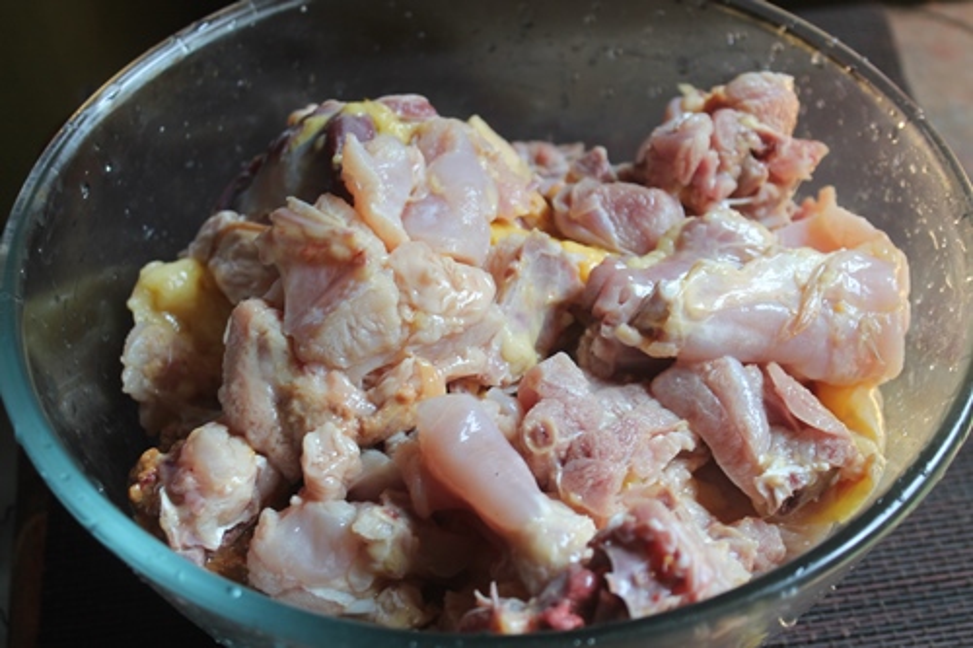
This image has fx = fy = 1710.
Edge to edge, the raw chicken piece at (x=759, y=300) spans 3.2 cm.
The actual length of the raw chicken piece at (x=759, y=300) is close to 8.0 cm.
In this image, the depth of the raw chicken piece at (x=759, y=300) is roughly 42.4 cm.
